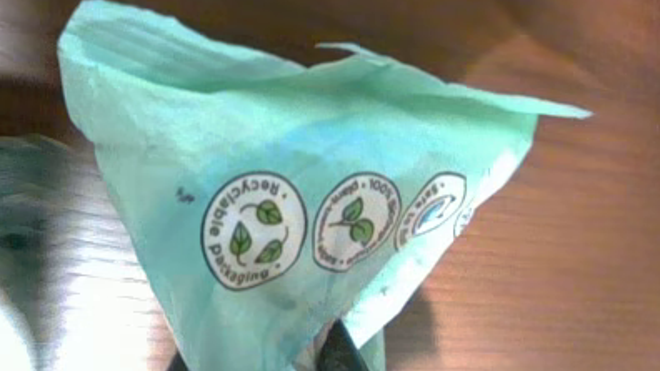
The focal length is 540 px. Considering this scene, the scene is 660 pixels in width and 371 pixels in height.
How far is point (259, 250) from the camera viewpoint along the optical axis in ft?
0.252

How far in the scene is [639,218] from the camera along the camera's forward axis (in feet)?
0.530

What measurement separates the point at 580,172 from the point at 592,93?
0.020 metres

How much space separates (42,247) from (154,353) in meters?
0.036

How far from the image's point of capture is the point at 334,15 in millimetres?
99

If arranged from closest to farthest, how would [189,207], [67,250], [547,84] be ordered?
[189,207] → [67,250] → [547,84]

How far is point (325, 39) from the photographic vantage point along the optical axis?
101 mm

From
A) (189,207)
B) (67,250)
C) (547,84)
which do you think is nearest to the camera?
(189,207)

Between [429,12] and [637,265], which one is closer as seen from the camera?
[429,12]

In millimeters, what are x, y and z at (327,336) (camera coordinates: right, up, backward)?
(-1, -24, -86)

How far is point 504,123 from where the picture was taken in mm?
119

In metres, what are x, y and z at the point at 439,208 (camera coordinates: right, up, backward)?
(0.019, -0.004, -0.099)

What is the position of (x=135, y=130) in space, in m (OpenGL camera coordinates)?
(-0.029, 0.008, -0.076)

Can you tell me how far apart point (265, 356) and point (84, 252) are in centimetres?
4.5

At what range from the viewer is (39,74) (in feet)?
0.268

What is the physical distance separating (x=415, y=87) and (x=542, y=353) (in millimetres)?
103

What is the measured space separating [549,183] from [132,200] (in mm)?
104

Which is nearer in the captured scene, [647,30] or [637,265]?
[647,30]

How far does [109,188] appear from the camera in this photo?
0.260 feet

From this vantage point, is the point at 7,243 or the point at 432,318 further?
the point at 432,318

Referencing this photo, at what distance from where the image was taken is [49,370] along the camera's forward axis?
4.15 inches

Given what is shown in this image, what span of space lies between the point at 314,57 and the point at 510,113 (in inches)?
1.92

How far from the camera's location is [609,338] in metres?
0.182
